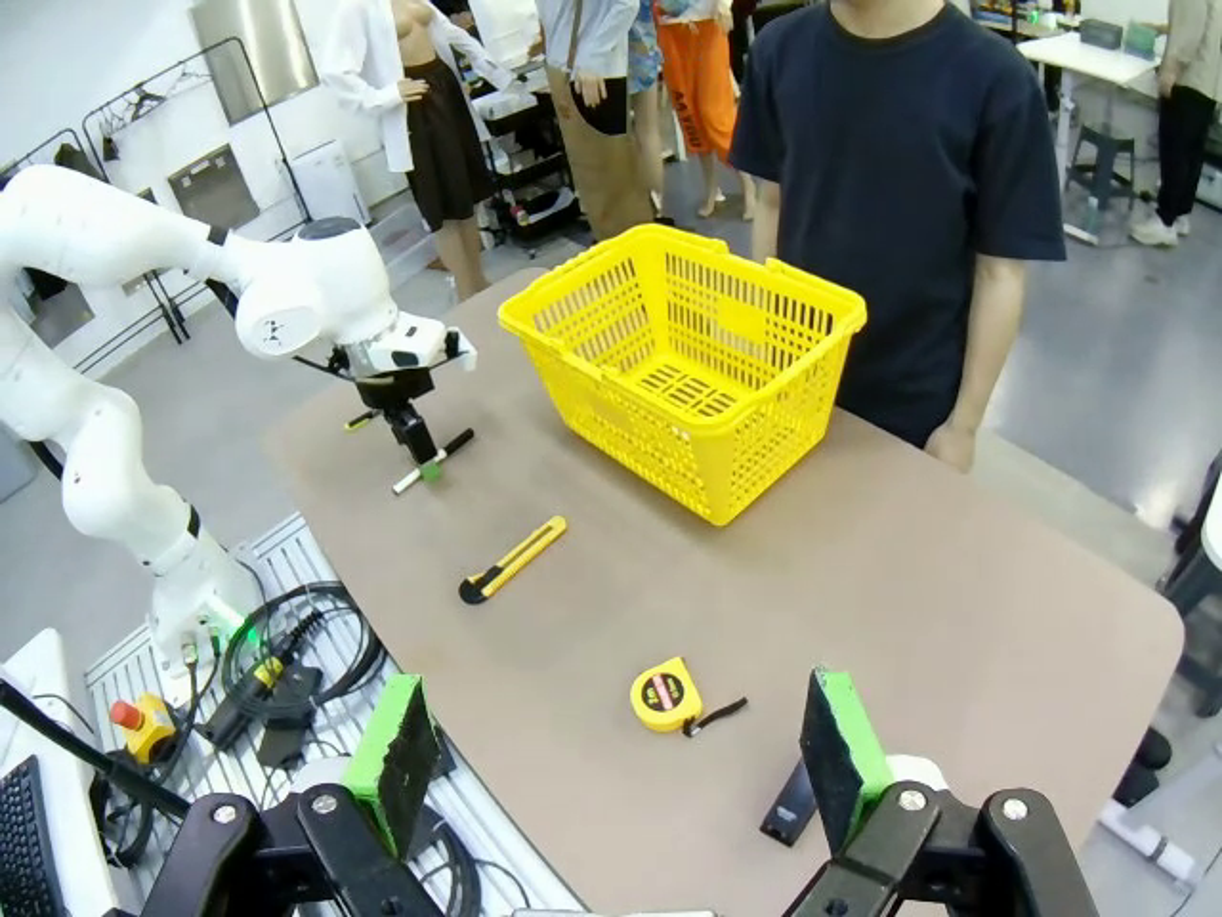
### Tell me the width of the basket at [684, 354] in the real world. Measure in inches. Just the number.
14.6

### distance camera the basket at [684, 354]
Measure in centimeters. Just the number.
93.6

